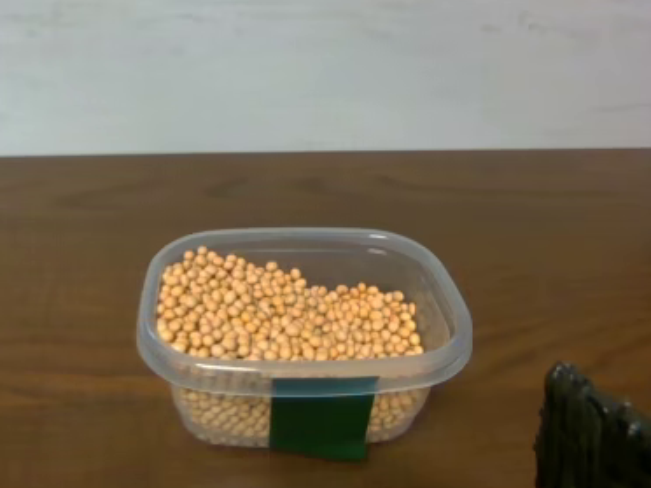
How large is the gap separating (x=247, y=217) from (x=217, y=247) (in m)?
0.174

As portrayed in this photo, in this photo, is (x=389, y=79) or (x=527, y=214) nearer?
(x=527, y=214)

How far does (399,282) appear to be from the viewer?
0.336 meters

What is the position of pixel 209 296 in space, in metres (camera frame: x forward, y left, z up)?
(0.287, 0.060, -0.027)

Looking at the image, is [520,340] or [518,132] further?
[518,132]

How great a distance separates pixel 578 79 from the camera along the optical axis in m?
0.643

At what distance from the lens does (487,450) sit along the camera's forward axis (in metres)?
0.307

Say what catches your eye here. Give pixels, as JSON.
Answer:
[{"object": "clear tub", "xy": [212, 371]}]

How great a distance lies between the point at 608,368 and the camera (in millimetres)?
372

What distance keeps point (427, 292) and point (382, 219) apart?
20.0cm

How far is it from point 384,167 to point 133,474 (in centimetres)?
41.9

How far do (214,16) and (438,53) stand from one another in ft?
0.755

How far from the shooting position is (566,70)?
0.634 meters

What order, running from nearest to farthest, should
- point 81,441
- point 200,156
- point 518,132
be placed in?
point 81,441, point 200,156, point 518,132

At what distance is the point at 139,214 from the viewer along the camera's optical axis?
48.3cm

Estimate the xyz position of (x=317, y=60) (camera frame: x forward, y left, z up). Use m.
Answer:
(0.578, 0.009, 0.186)

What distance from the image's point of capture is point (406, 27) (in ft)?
1.896

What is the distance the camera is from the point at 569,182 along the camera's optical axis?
60.3 cm
